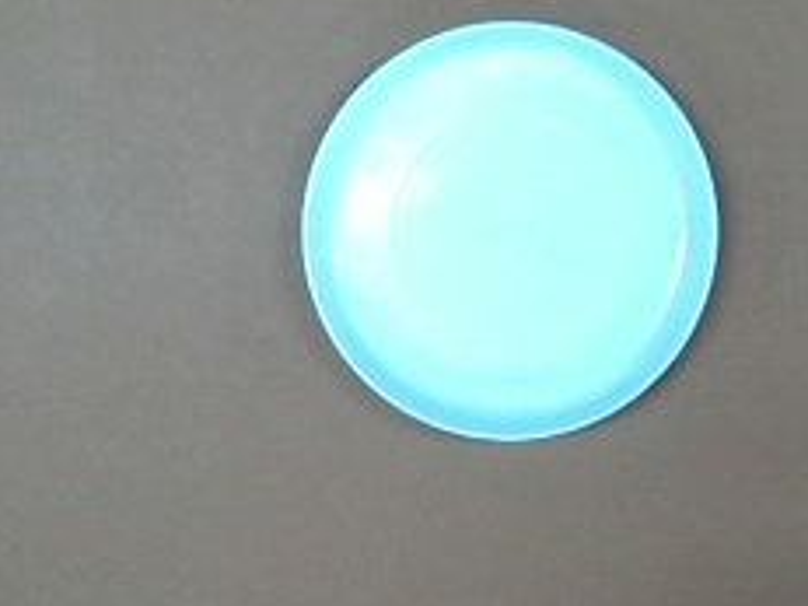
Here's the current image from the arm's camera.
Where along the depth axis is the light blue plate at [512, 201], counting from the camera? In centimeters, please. 61.6 cm
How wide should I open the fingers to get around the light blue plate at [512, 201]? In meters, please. 0.184 m
